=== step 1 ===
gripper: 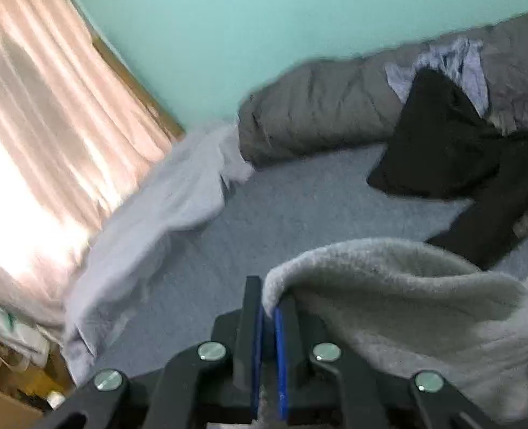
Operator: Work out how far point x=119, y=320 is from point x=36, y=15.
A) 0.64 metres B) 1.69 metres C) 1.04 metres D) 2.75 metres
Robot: B)
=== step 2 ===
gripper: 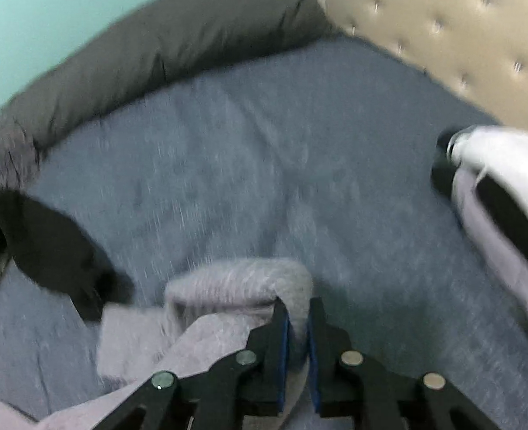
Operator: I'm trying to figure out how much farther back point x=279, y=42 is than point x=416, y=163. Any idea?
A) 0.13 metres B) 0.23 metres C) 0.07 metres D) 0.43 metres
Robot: B)
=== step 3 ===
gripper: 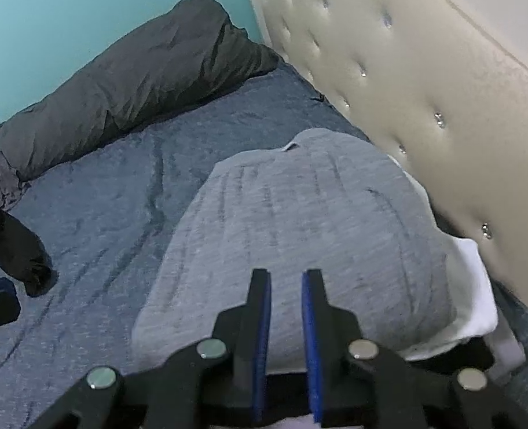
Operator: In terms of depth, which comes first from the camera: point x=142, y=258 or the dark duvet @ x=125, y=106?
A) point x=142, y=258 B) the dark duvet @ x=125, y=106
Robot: A)
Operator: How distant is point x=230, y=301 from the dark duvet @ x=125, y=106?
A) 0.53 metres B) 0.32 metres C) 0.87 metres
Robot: C)
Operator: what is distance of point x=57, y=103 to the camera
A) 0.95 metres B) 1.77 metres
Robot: A)
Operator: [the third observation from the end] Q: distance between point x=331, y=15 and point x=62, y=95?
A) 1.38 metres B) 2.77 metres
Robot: A)
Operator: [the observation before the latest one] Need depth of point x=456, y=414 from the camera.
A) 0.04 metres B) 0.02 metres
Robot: A)
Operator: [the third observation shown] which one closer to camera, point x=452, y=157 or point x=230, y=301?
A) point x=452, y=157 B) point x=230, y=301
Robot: B)
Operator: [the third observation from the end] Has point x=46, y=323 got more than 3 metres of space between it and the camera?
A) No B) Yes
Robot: A)
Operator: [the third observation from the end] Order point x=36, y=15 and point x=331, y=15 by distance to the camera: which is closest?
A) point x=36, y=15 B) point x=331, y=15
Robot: B)
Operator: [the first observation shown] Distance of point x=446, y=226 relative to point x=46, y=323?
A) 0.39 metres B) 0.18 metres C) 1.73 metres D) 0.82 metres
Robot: C)
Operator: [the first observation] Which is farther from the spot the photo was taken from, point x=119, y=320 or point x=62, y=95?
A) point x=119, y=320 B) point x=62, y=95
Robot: B)
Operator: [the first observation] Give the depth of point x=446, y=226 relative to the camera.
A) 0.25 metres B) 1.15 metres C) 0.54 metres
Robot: C)
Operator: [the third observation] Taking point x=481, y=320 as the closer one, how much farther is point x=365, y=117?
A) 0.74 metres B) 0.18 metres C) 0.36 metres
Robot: C)
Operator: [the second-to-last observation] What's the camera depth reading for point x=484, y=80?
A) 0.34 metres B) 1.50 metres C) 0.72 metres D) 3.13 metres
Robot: A)
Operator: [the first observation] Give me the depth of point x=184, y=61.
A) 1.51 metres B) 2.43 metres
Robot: A)
